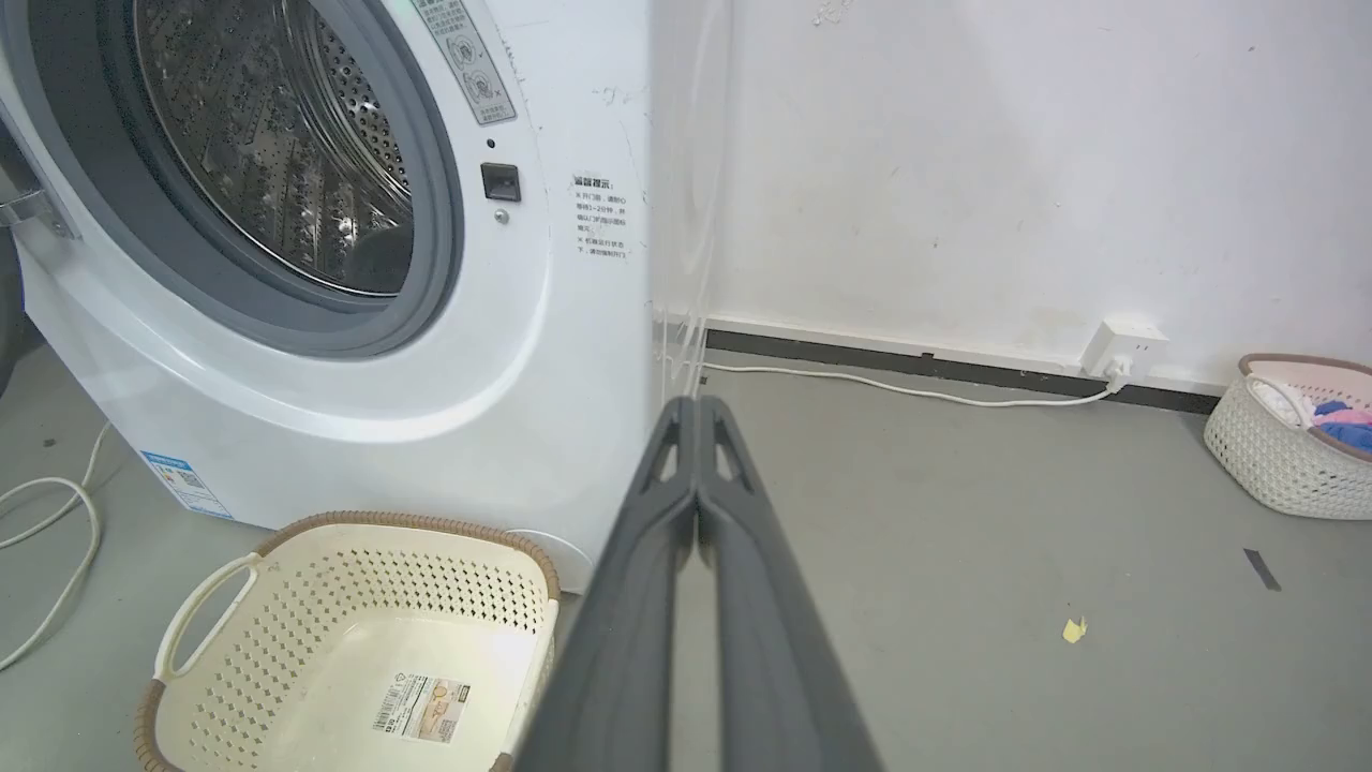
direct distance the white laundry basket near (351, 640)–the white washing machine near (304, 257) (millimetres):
410
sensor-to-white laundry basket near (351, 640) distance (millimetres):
554
